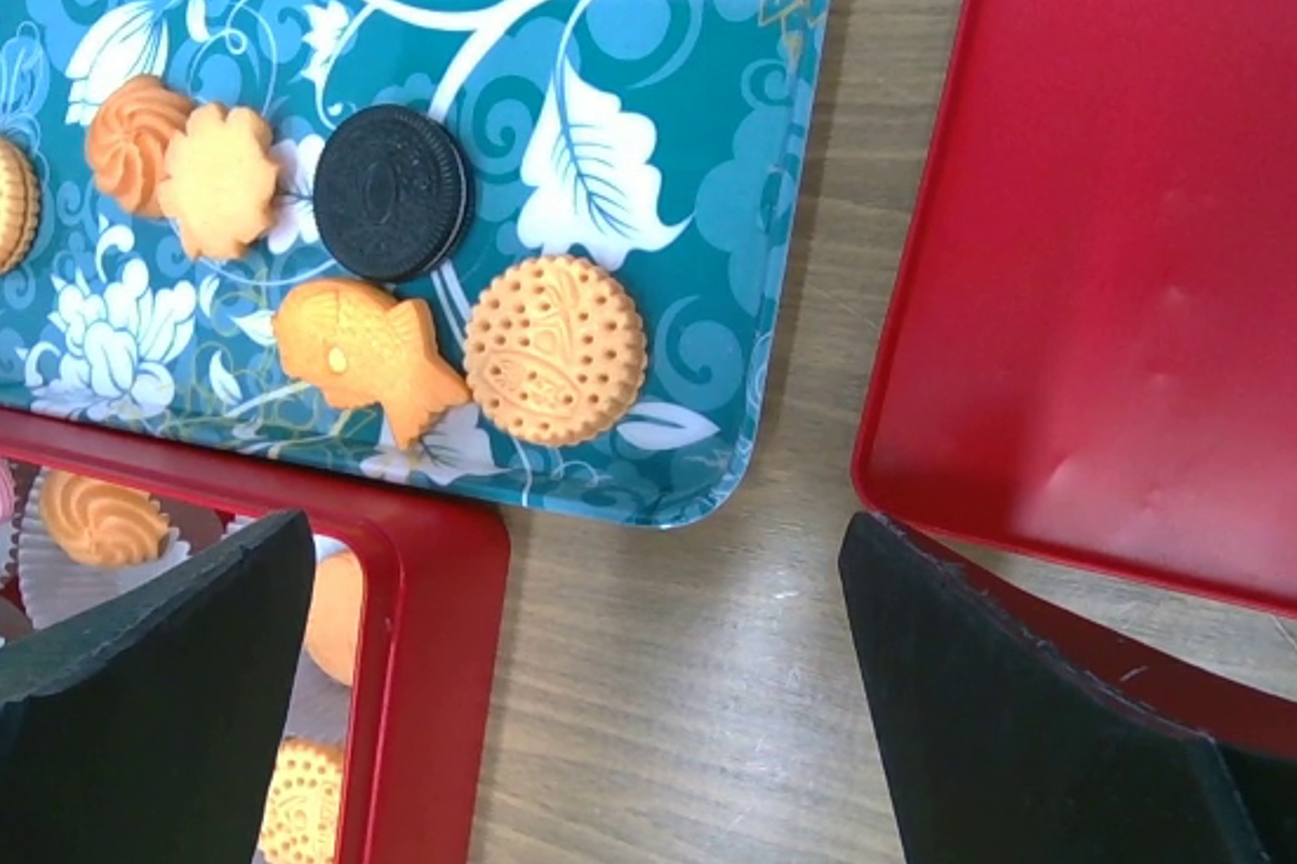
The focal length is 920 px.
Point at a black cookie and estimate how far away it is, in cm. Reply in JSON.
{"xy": [396, 194], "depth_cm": 24.3}
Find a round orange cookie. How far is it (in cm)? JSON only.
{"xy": [556, 349], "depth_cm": 23.1}
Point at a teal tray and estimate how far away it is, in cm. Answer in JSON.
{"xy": [624, 100], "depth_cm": 23.1}
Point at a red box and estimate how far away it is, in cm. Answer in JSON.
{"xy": [431, 554], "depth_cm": 22.1}
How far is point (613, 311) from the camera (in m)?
0.22
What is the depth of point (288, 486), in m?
0.24
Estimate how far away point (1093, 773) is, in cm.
8.1
